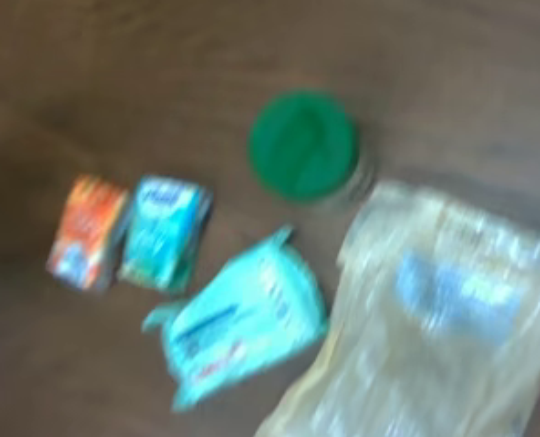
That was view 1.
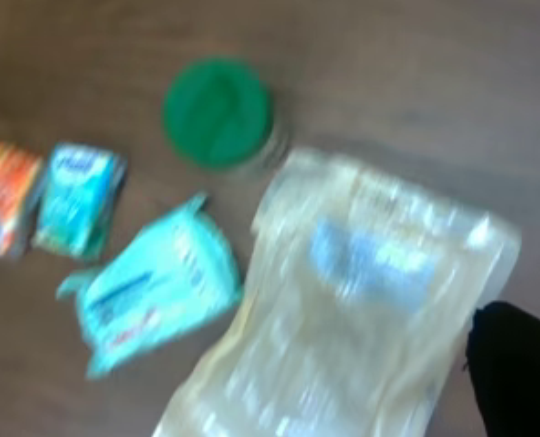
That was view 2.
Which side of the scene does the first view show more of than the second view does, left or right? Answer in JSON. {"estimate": "left"}
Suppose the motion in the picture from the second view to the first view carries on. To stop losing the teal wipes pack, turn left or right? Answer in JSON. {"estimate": "right"}
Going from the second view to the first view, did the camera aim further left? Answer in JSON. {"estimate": "yes"}
